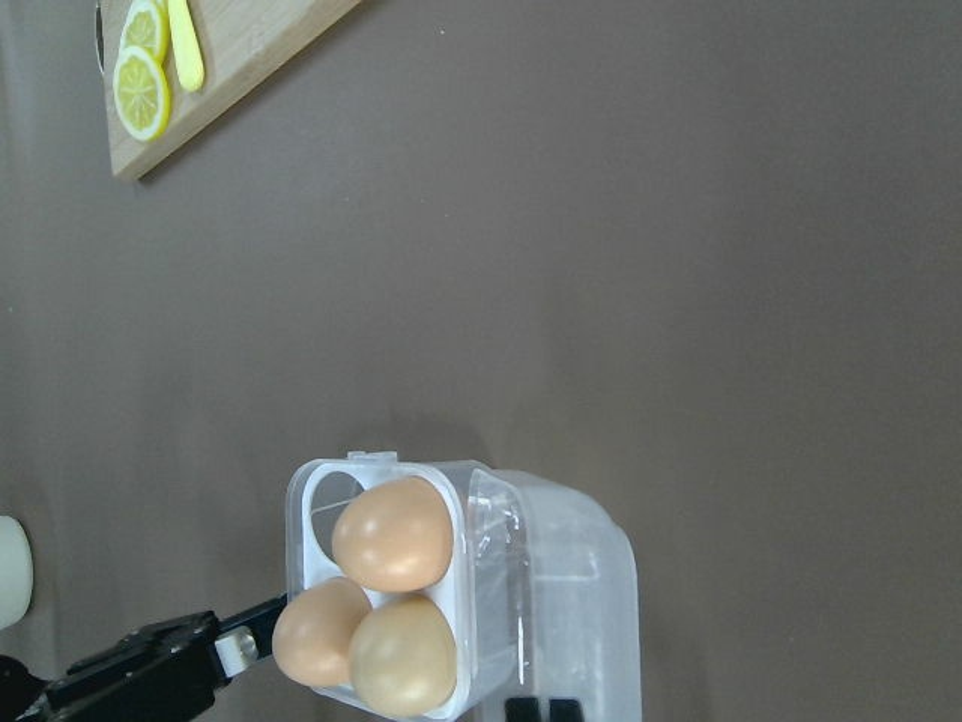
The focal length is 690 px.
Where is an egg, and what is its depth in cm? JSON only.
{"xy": [393, 533], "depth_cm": 24.8}
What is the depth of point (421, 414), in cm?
32.3
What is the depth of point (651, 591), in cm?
24.5
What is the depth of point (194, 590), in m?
0.451
